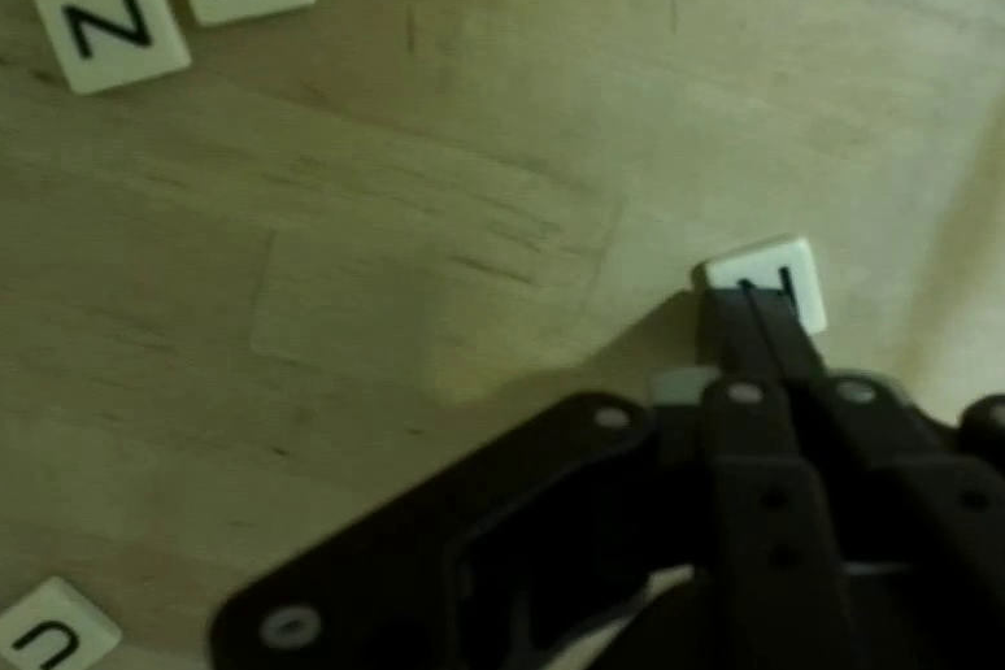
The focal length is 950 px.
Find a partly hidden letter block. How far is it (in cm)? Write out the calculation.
Location: (55, 634)
Edges: (17, 666), (91, 602)
Size in the image = sqrt((91 - 17)**2 + (666 - 602)**2) = 98 px
Physical size ~ 2.0 cm
Distance = focal length * physical size / size in the image = 950 * 2.0 / 98 = 19.4 cm
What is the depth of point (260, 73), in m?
0.156
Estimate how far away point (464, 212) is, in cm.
16.6
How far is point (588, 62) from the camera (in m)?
0.158
